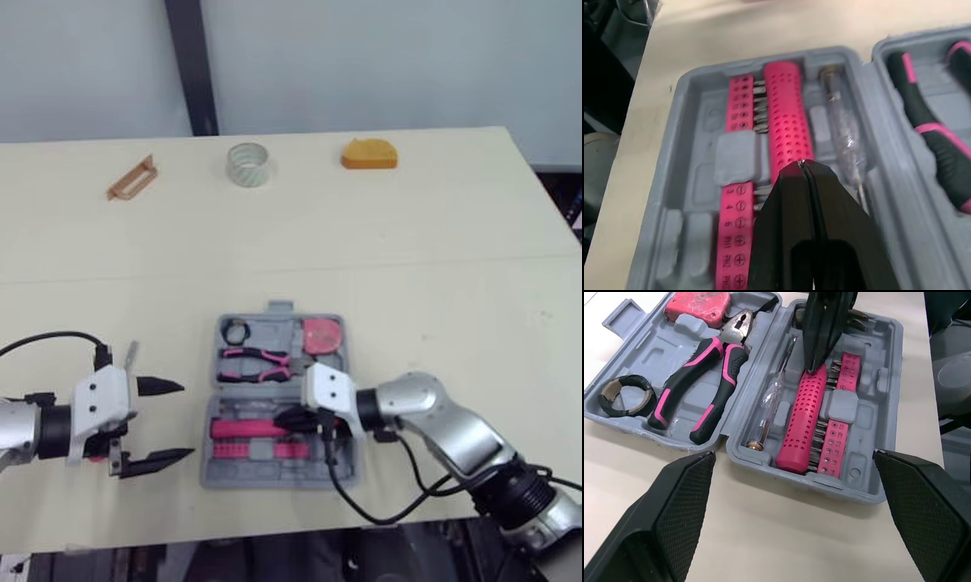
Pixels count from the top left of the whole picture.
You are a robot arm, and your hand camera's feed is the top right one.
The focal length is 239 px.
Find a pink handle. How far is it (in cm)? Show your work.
Location: (786, 121)
Edge pixels: (768, 123), (807, 121)
Size in pixels = √((807 − 768)² + (123 − 121)²) = 39 px
True size ≈ 2.2 cm
Depth = focal length × true size ÷ size in pixels = 239 × 2.2 ÷ 39 = 13.5 cm
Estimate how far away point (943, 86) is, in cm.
14.4
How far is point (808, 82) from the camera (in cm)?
15.8
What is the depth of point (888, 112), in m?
0.123
